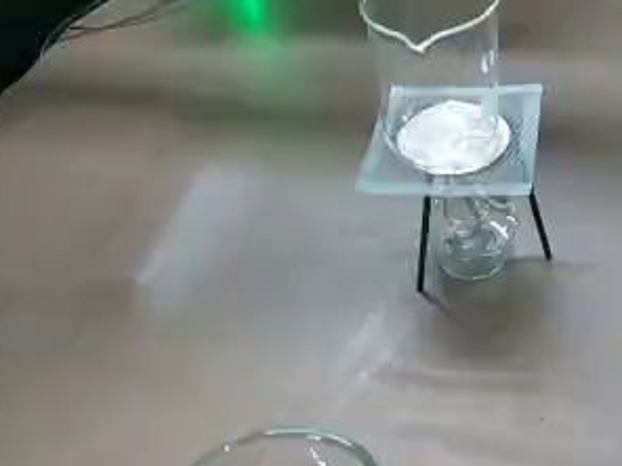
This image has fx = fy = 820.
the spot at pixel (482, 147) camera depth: 59 cm
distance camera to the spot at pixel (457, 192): 57 cm
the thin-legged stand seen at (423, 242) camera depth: 66 cm
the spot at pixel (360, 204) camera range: 77 cm
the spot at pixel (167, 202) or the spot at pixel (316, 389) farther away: the spot at pixel (167, 202)
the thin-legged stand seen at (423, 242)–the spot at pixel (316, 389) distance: 15 cm
